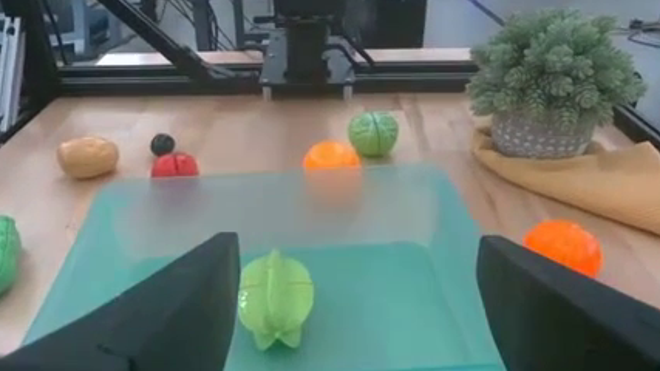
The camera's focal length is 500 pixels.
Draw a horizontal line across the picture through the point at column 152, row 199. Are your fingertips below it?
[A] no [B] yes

B

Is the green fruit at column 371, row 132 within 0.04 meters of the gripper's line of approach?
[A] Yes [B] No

B

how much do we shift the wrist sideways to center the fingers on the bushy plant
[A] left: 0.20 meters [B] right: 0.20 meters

B

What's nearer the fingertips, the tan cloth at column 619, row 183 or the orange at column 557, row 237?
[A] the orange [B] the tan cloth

A

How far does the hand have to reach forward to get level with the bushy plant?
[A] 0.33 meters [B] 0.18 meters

A

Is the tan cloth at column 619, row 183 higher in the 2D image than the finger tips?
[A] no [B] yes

B

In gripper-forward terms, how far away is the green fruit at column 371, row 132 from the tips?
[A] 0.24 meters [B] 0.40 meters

B

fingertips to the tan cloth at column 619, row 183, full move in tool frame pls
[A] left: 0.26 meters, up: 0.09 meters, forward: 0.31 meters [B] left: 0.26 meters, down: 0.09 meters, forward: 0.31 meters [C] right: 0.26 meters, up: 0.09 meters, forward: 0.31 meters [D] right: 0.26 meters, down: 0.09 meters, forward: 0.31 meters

D

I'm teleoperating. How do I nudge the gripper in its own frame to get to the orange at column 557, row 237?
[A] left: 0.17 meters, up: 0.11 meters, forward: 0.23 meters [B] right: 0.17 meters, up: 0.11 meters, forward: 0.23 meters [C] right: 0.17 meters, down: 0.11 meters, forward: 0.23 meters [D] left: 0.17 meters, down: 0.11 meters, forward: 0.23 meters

C

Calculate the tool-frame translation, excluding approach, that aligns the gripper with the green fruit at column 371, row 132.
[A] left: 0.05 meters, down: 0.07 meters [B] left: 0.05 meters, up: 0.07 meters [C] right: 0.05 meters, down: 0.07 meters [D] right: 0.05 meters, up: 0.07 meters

C

